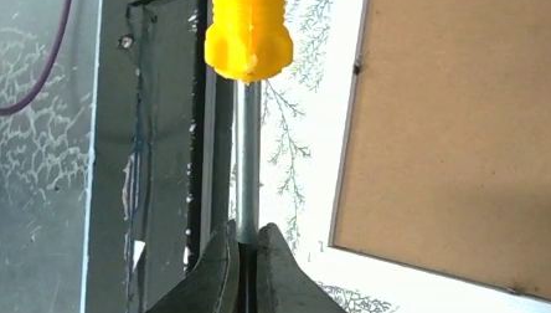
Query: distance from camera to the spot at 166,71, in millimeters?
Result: 398 millimeters
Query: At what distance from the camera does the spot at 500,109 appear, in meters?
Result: 0.225 meters
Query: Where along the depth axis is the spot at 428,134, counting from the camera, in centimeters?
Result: 24.4 centimeters
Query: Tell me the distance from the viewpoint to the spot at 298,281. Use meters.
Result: 0.099 meters
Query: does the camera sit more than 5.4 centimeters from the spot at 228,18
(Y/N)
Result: Y
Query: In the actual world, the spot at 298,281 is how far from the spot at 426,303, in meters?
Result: 0.153 meters
